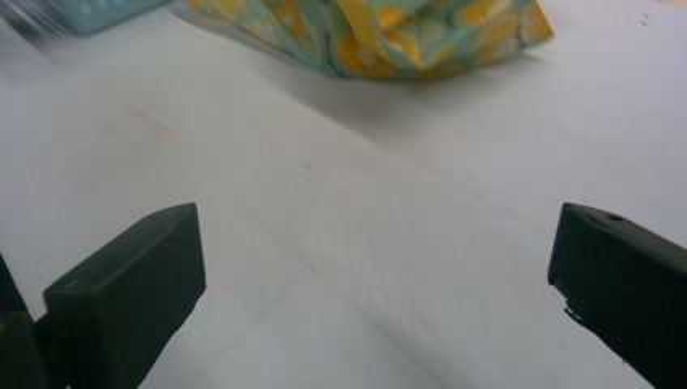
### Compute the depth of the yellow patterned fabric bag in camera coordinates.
203 mm

